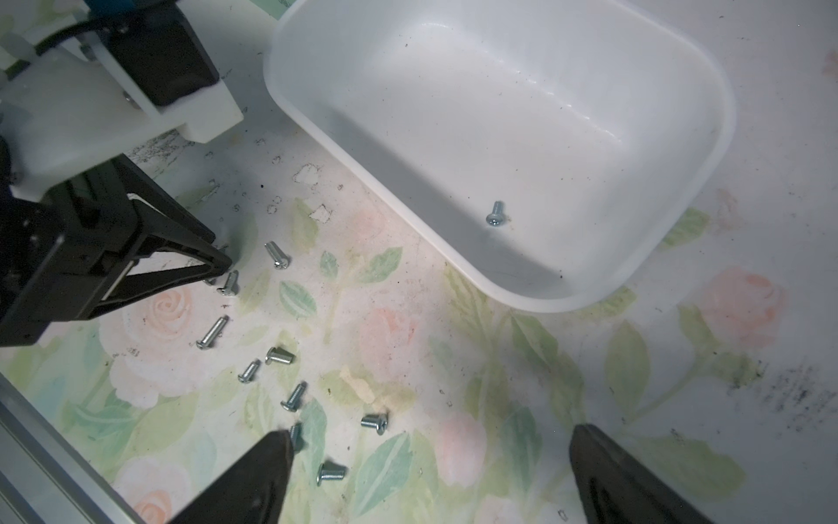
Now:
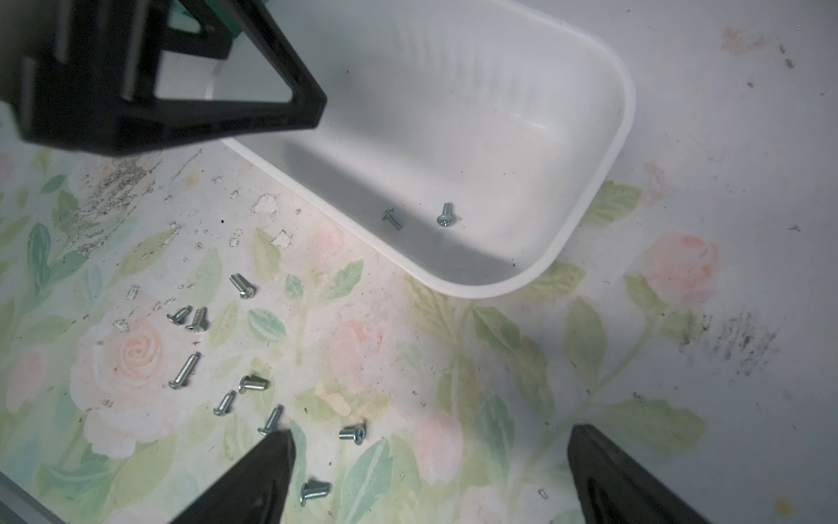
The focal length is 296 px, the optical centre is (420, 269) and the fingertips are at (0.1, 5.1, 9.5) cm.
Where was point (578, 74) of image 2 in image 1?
[669, 84]
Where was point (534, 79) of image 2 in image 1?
[613, 83]
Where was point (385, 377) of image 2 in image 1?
[413, 370]
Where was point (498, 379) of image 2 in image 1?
[530, 392]
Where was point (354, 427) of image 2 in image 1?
[377, 416]
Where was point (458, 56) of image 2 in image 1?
[529, 46]
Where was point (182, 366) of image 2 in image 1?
[210, 327]
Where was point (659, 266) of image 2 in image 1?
[718, 301]
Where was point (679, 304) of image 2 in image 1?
[734, 345]
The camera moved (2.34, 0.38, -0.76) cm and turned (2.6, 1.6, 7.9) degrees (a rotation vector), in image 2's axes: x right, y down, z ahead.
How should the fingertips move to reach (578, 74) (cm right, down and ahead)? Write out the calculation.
In image 1: (669, 84)
Lens distortion: small
Corrected for the turn = (669, 84) rotated by (-2.6, -1.6, -7.9) degrees = (623, 76)
Shift in x = 623 − 578 = 45 px
Pixels from centre = 623 − 420 = 203 px
Depth = (focal length × move right − pixels from centre × move ahead) / shift = (296 × 2.34 − 203 × (-0.76)) / 45 = (692.64 − (-154.28)) / 45 = 846.92 / 45 = 18.8 cm
Right of the camera ≈ 10.1 cm
Down from the camera ≈ -11.6 cm
From the fingertips = (right, down, depth) − fingertips = (10.1, -11.6, 18.8) − (0.1, 5.1, 9.5) = (10.0, -16.7, 9.3) cm
Between the fingers? no
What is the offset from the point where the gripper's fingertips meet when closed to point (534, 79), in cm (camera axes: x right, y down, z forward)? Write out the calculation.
In image 1: (613, 83)
Lens distortion: small
Corrected for the turn = (613, 83) rotated by (-2.6, -1.6, -7.9) degrees = (571, 81)
Shift in x = 571 − 534 = 37 px
Pixels from centre = 571 − 420 = 151 px
Depth = (focal length × move right − pixels from centre × move ahead) / shift = (296 × 2.34 − 151 × (-0.76)) / 37 = (692.64 − (-114.76)) / 37 = 807.4 / 37 = 21.8 cm
Right of the camera ≈ 8.4 cm
Down from the camera ≈ -13.1 cm
From the fingertips = (right, down, depth) − fingertips = (8.4, -13.1, 21.8) − (0.1, 5.1, 9.5) = (8.3, -18.2, 12.3) cm
Between the fingers? no
